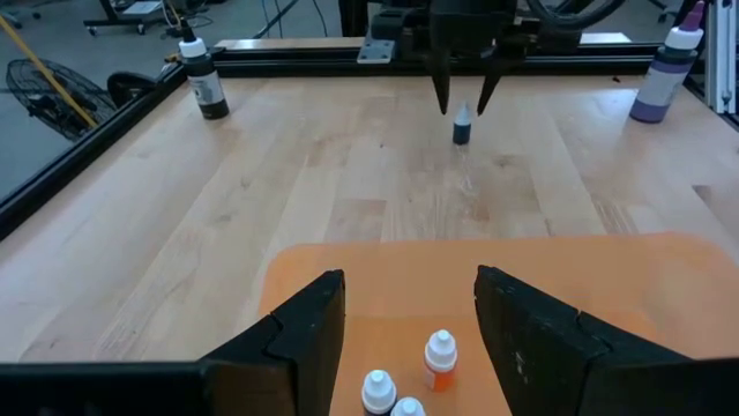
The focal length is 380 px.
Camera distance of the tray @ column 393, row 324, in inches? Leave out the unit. 10.1
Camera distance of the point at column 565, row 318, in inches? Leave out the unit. 2.8
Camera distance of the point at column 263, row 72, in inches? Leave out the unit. 22.9
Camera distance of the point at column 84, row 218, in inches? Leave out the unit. 14.1
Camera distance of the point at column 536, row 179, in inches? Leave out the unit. 14.3
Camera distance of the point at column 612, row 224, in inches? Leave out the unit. 12.3
